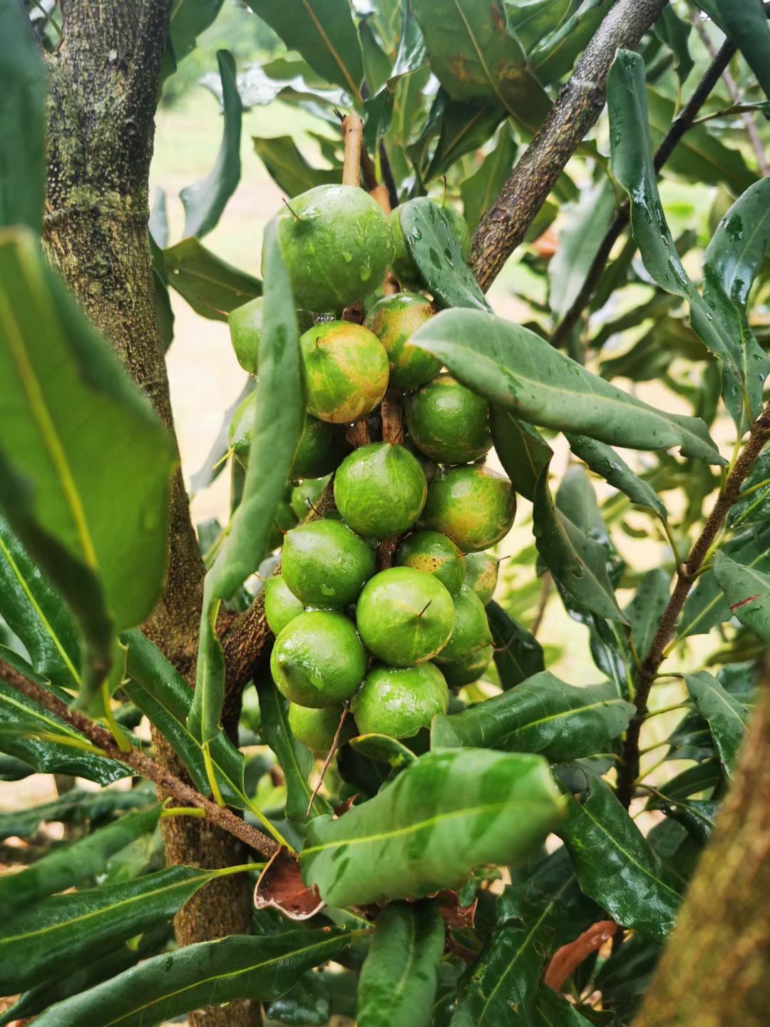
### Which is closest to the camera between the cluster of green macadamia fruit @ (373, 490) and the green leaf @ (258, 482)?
green leaf

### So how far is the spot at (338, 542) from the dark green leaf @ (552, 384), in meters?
0.079

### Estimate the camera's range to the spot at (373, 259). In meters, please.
0.317

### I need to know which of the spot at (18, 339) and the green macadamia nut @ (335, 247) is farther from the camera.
green macadamia nut @ (335, 247)

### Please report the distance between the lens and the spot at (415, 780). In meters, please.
0.253

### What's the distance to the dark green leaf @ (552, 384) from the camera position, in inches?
11.5

